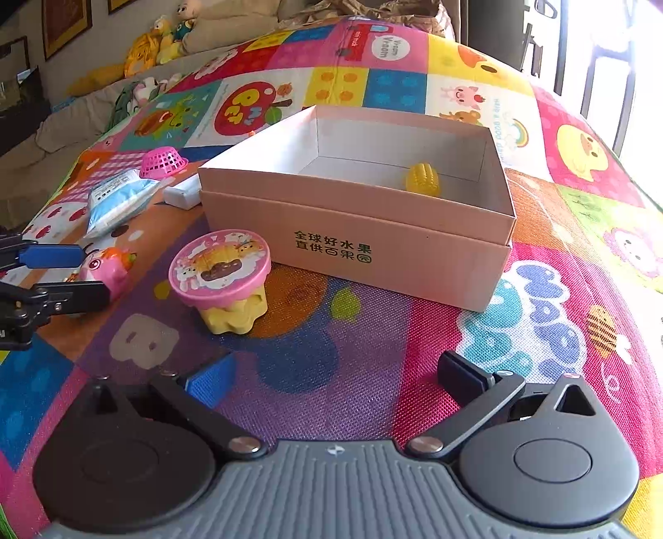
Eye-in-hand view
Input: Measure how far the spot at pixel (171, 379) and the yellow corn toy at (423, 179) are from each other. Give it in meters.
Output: The distance separating the spot at pixel (171, 379) and the yellow corn toy at (423, 179) is roughly 0.237 m.
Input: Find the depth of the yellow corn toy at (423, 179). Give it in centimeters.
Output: Relative to the camera, the yellow corn toy at (423, 179) sits at a depth of 24.5 cm.
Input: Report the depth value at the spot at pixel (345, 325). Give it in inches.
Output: Relative to the camera, the spot at pixel (345, 325) sits at a depth of 6.9 in.
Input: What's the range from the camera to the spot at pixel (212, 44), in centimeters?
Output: Looking through the camera, the spot at pixel (212, 44) is about 95.2 cm away.
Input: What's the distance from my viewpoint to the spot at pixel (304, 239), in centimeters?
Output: The estimated depth of the spot at pixel (304, 239) from the camera is 18.8 cm.
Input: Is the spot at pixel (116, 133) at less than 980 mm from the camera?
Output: Yes.
